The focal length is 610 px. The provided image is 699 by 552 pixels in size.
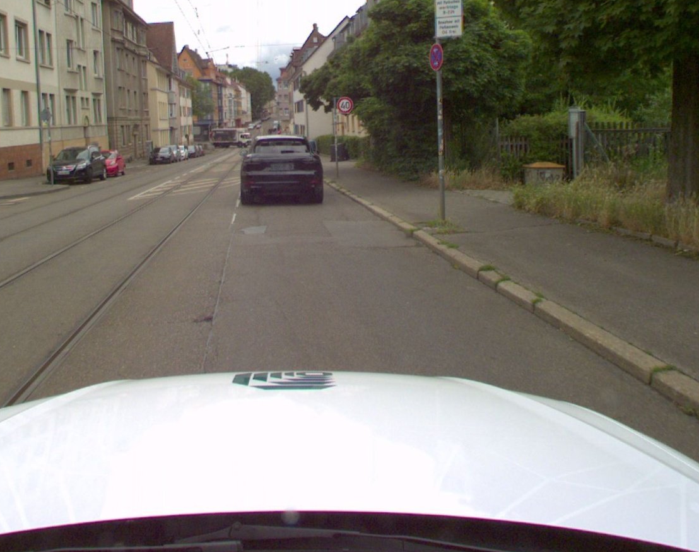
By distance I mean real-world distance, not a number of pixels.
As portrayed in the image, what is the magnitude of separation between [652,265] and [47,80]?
3176 cm

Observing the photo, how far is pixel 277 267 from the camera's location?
738 cm

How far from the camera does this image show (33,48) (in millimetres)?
27790

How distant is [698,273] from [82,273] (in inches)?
256

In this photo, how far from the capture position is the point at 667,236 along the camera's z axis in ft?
25.6

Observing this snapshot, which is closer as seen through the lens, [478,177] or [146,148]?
[478,177]

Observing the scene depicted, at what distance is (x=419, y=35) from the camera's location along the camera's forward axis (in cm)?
1537

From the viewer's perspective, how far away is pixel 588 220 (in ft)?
30.7

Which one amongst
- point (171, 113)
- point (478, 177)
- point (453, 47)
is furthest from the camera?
point (171, 113)

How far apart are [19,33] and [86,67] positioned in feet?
34.7

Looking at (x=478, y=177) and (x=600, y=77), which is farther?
(x=478, y=177)

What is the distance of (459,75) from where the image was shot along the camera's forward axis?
1481cm

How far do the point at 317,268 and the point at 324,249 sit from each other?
122 cm

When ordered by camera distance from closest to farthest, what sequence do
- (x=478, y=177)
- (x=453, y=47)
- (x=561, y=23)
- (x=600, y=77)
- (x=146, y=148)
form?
(x=561, y=23)
(x=600, y=77)
(x=453, y=47)
(x=478, y=177)
(x=146, y=148)

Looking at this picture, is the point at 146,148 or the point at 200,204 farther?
the point at 146,148

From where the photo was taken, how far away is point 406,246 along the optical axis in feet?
29.8

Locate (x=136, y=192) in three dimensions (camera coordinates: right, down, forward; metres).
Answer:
(-6.93, -2.61, 19.10)

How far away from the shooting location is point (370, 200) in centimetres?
1427

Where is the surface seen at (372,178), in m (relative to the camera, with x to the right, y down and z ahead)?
(0.71, -3.17, 20.34)

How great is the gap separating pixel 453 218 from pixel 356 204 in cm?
389

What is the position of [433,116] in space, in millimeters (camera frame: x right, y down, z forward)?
(2593, -4925, 19021)

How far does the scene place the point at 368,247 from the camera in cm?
874

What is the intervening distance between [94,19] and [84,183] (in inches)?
785
